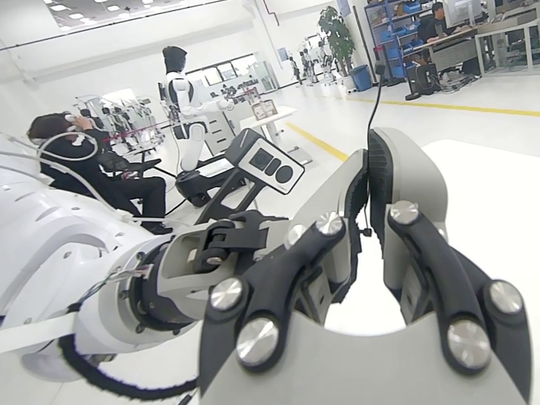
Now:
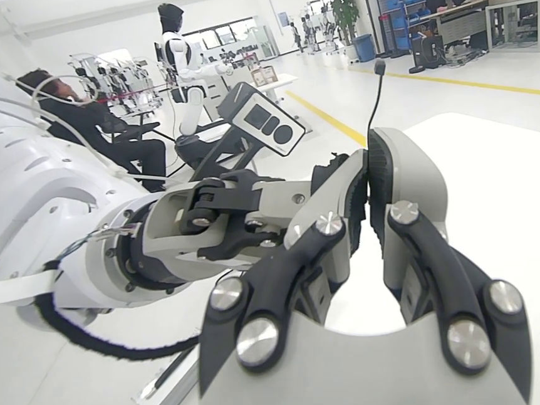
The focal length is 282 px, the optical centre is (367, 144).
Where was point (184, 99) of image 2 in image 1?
[186, 136]
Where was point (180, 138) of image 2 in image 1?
[181, 174]
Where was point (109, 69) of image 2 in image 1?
[113, 109]
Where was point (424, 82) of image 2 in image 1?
[421, 108]
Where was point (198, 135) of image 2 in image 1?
[199, 170]
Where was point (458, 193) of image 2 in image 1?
[454, 220]
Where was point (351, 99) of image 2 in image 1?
[349, 128]
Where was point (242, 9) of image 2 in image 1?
[242, 47]
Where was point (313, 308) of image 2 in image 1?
on the gripper
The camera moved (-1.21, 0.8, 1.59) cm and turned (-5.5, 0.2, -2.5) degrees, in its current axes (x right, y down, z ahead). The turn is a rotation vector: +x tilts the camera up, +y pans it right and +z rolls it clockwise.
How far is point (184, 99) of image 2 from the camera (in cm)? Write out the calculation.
Match in image 1: (186, 136)
Lens distortion: small
Corrected for the turn = (186, 136) rotated by (5.5, -0.2, 2.5) degrees = (184, 101)
Parallax in y = 101 - 99 = 2 px, too small to triangulate
Estimated depth ≈ 263.4 cm
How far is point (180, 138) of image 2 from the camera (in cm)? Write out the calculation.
Match in image 1: (181, 174)
Lens distortion: small
Corrected for the turn = (181, 174) rotated by (5.5, -0.2, 2.5) degrees = (180, 139)
Parallax in y = 139 - 138 = 1 px, too small to triangulate
Estimated depth ≈ 269.3 cm
